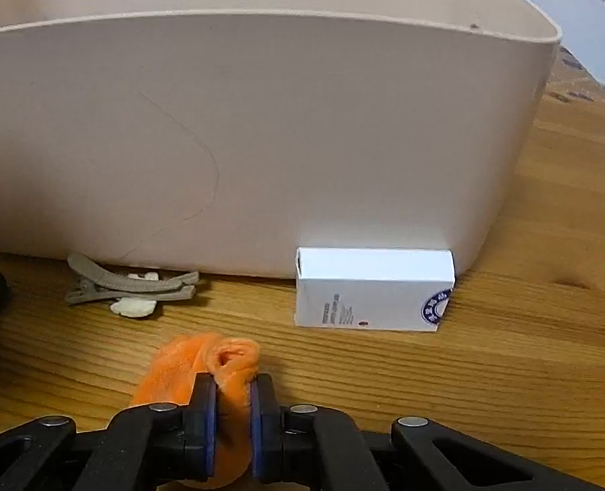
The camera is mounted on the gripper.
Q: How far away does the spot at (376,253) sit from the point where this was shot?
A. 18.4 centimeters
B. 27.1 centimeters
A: A
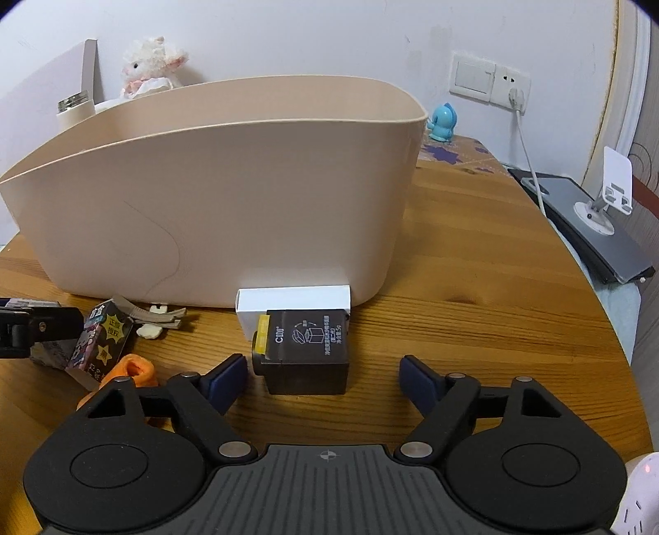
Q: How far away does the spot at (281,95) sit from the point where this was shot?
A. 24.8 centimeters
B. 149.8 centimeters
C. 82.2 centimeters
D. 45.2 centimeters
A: A
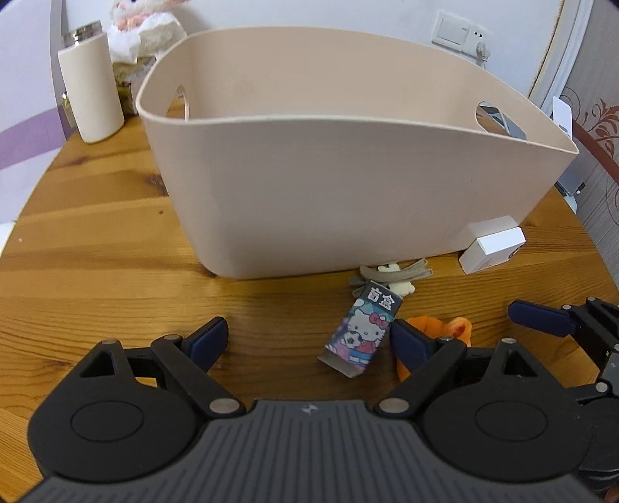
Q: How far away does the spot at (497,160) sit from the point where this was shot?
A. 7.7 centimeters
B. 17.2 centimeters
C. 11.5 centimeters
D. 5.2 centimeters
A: C
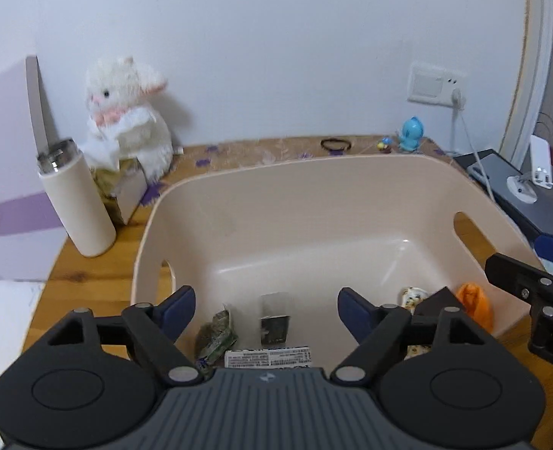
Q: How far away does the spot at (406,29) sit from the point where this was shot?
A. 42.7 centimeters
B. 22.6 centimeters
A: A
